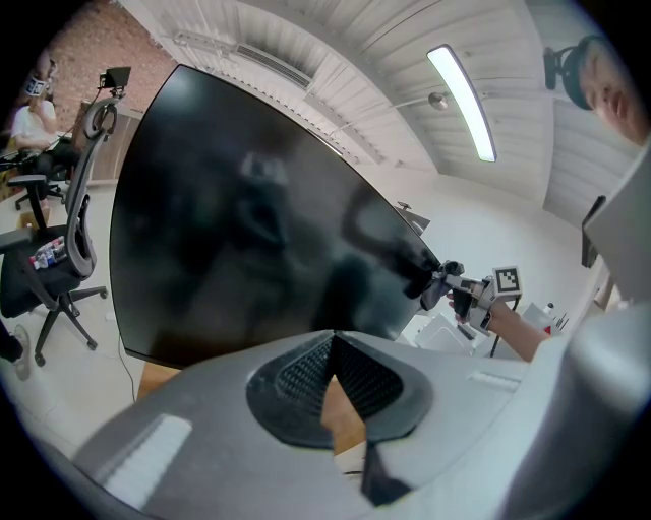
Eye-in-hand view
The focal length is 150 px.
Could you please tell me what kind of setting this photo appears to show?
An indoor workspace or lab
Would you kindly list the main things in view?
There is a large dark screen, a wheeled office chair, a lit ceiling light, a brick wall, people, and a cube with a black-and-white marker.
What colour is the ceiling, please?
White
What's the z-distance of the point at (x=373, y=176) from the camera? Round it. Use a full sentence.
The camera's distance to the point at (x=373, y=176) comes out to 11 ft.
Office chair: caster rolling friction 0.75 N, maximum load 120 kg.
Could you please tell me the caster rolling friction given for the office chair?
The office chair's caster rolling friction is given as 0.75 N.
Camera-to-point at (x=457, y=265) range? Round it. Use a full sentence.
The distance between the lens and the point at (x=457, y=265) is 1 ft.
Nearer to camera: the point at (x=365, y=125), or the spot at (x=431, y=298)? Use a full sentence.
Out of the point at (x=365, y=125) and the spot at (x=431, y=298), closest to the camera is the spot at (x=431, y=298).
